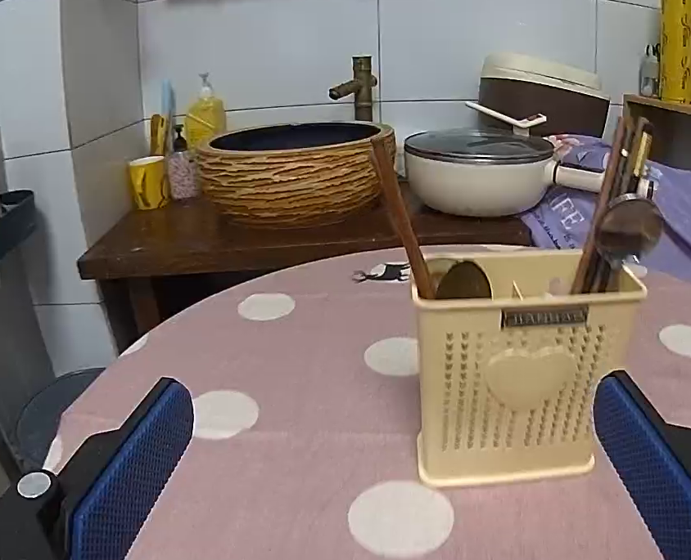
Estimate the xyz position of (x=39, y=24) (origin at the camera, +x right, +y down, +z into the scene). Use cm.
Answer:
(-55.4, -42.8, 68.0)

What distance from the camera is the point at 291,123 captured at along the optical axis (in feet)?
3.869

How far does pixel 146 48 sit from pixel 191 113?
8.86 inches

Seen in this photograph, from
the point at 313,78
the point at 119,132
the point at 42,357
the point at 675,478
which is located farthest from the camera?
the point at 313,78

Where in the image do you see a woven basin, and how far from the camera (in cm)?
(298, 176), 79.6 cm

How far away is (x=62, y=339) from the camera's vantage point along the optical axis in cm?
93.2

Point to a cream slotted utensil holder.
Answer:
(527, 380)

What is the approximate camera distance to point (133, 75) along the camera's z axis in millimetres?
1057

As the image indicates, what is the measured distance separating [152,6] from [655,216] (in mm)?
1196

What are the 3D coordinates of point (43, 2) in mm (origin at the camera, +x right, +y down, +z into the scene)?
(-546, -464, 664)

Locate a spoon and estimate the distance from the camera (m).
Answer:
(466, 282), 0.299 m

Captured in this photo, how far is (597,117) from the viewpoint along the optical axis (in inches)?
38.69

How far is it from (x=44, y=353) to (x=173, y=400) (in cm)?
103.5

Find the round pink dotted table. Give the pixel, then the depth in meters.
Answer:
(314, 503), 0.336 meters

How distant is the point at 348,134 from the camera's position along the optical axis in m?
1.057

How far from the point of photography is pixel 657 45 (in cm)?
107.3

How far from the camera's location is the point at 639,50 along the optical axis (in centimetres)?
113.0

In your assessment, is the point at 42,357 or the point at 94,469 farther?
the point at 42,357

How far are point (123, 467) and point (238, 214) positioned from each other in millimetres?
809

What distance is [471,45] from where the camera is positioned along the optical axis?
112.3 centimetres

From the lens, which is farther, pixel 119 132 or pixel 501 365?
pixel 119 132

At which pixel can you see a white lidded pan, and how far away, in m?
[478,176], 0.798 m
